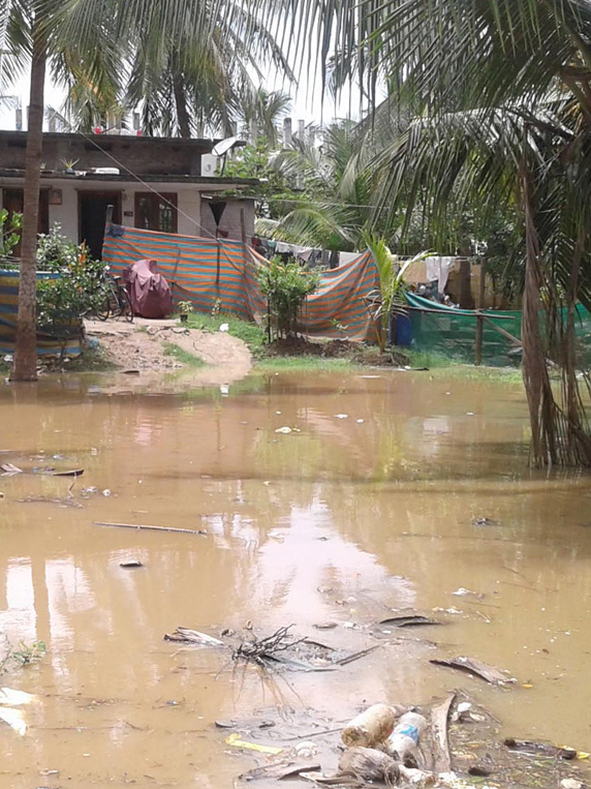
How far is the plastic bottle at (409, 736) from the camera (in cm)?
427.0
